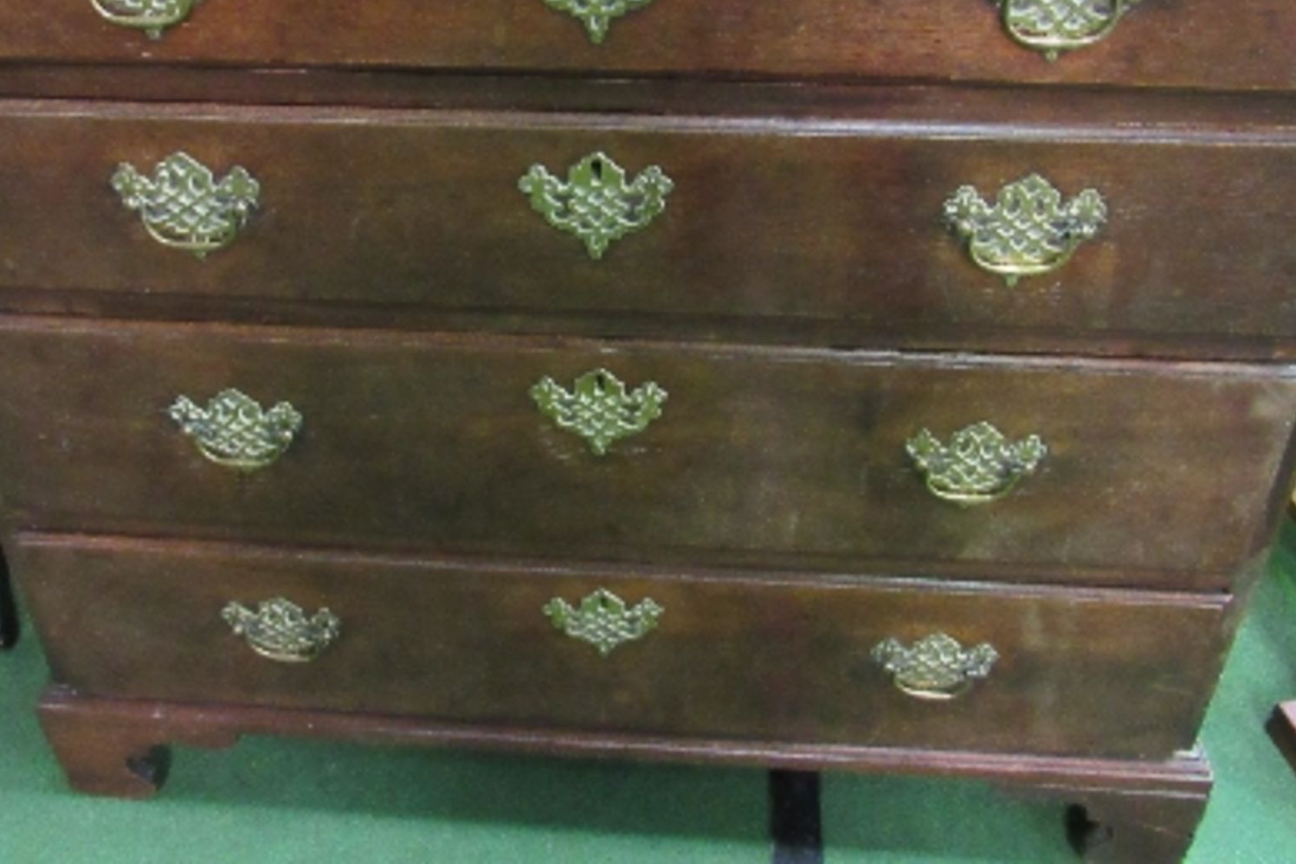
* **the bottom drawer at [631, 678] maximum length:** 84.4 centimetres
* **the bottom drawer at [631, 678]–the third drawer at [645, 466] distance:** 19.8 centimetres
* **range to the bottom drawer at [631, 678]:** 116.8 centimetres
